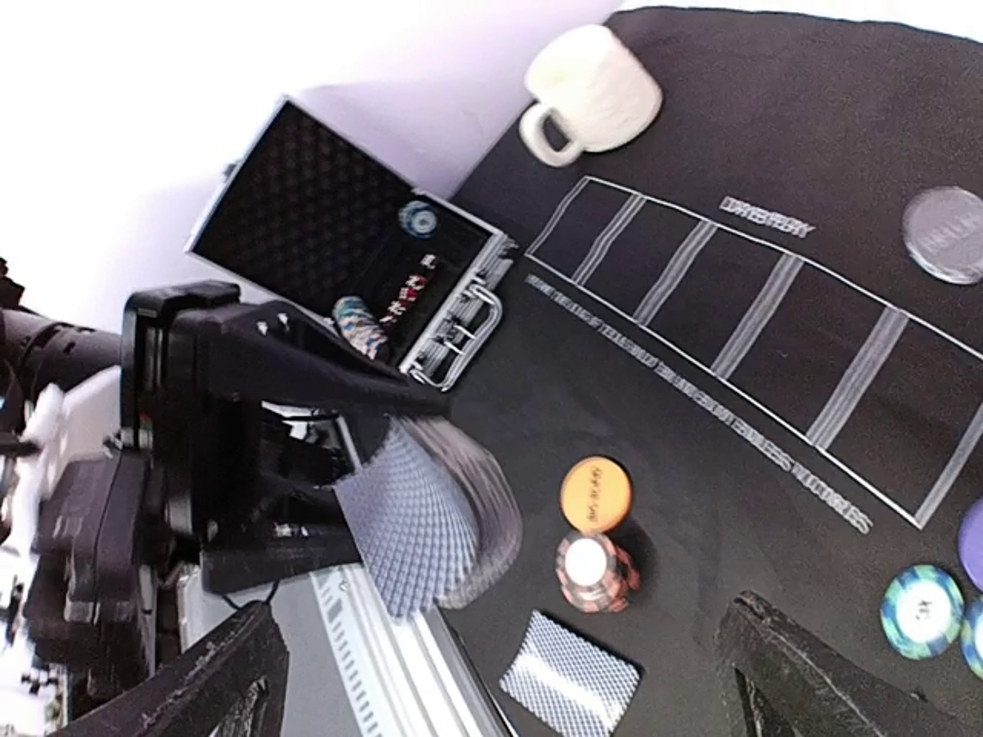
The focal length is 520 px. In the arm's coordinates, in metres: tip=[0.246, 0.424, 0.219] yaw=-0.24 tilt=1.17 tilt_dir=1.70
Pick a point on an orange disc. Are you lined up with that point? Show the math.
Orange disc: at (595, 495)
Going straight down, the gripper lands at: (764, 627)
Gap right in the image ≈ -0.092 m
Gap up in the image ≈ 0.103 m
Image right, in the arm's axes = (cos(yaw), sin(yaw)) = (cos(-0.24), sin(-0.24)) = (0.971, -0.238)
Image up, in the arm's axes = (-sin(yaw), cos(yaw)) = (0.238, 0.971)
Move = gap right × image right + gap up × image up = -0.092 × (0.971, -0.238) + 0.103 × (0.238, 0.971) = (-0.065, 0.122) m
Target = tip + move = (0.246, 0.424) + (-0.065, 0.122) = (0.181, 0.546) m
Distance to move = √((-0.065)² + 0.122²) = 0.138 m
Lined up (within 0.02 m)? 0.138 ≥ 0.02, so no
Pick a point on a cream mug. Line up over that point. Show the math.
Cream mug: at (589, 83)
Going straight down, the gripper lands at: (764, 627)
Gap right in the image ≈ 0.006 m (measured in the arm's xy plane; from this camera angle, the point appears left of the landing spot)
Gap up in the image ≈ 0.406 m
Image right, in the arm's axes = (cos(yaw), sin(yaw)) = (cos(-0.24), sin(-0.24)) = (0.971, -0.238)
Image up, in the arm's axes = (-sin(yaw), cos(yaw)) = (0.238, 0.971)
Move = gap right × image right + gap up × image up = 0.006 × (0.971, -0.238) + 0.406 × (0.238, 0.971) = (0.102, 0.393) m
Target = tip + move = (0.246, 0.424) + (0.102, 0.393) = (0.348, 0.817) m
Distance to move = √(0.102² + 0.393²) = 0.406 m
Lined up before the move (within 0.02 m)? 0.406 ≥ 0.02, so no
